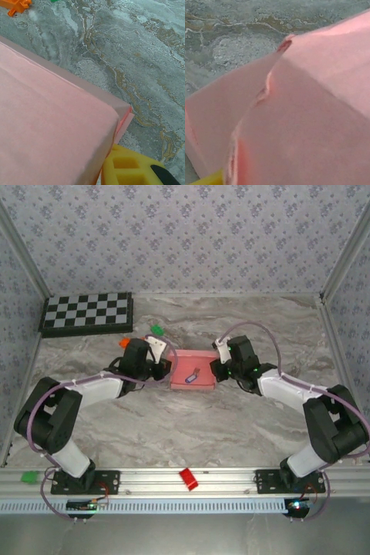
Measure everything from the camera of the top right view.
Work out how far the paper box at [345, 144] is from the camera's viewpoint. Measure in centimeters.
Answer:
Its depth is about 5.2 cm.
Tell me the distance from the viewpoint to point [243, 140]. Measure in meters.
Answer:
0.064 m, roughly.
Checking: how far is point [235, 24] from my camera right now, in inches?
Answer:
8.6 in or so.
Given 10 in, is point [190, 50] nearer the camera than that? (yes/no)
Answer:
Yes.
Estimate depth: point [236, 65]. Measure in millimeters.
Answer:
Point [236, 65] sits about 204 mm away.
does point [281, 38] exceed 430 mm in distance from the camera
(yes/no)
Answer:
No.
